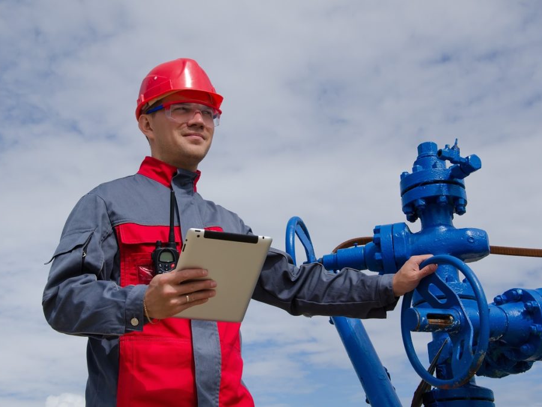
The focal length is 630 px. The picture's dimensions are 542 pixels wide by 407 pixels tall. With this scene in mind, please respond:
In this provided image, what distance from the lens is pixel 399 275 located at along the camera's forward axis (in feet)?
8.26

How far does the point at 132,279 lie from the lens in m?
2.27

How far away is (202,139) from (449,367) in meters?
1.58

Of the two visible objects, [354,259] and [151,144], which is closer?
[151,144]

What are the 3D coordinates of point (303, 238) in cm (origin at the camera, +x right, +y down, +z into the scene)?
(19, 20, 362)

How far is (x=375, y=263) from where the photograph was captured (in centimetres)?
355

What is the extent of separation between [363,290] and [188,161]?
890 mm

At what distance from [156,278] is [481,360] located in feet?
4.04

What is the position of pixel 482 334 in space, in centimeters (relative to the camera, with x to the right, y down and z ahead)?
(77, 48, 231)

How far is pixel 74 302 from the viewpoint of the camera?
6.56 feet

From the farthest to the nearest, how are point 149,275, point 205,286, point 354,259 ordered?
point 354,259
point 149,275
point 205,286

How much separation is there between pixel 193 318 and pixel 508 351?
1926 millimetres

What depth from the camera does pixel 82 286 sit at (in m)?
2.01

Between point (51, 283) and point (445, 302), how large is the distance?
61.3 inches

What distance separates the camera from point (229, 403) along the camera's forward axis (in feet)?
7.43

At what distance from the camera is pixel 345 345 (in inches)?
148

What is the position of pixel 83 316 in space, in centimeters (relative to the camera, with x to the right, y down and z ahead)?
(-59, 36, 198)

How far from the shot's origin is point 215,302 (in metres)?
2.08

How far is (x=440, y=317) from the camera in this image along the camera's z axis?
255 centimetres

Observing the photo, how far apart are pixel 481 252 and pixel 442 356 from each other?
0.66 m

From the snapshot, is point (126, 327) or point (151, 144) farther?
point (151, 144)

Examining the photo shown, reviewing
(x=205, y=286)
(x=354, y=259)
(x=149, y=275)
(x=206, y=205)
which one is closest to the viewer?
(x=205, y=286)
